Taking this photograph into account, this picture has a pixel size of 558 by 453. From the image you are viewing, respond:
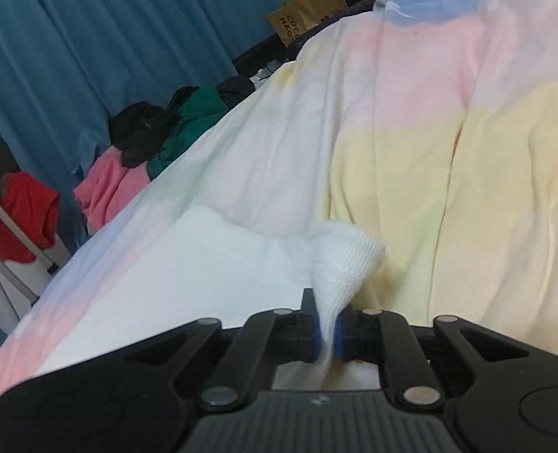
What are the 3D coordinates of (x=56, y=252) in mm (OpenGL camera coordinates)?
(-751, -87, -983)

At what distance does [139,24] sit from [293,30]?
23.52 inches

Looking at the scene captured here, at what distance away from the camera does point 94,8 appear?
3.232ft

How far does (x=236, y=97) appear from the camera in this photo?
88.3 cm

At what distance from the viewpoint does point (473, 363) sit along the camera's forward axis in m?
0.06

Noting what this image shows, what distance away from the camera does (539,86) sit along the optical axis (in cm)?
16.1

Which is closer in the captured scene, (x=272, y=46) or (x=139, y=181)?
(x=139, y=181)

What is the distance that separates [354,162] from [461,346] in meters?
0.15

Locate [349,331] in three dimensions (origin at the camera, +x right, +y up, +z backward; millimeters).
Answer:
(19, -29, -91)

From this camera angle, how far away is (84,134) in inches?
43.88

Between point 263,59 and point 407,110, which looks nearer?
point 407,110

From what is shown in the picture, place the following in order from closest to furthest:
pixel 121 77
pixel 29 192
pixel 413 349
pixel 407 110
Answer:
pixel 413 349 → pixel 407 110 → pixel 29 192 → pixel 121 77

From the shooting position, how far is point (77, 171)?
44.20 inches

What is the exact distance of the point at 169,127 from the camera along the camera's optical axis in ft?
3.07

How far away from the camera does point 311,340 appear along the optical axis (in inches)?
3.55

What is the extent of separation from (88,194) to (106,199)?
101 mm

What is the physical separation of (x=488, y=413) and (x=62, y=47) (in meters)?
1.47
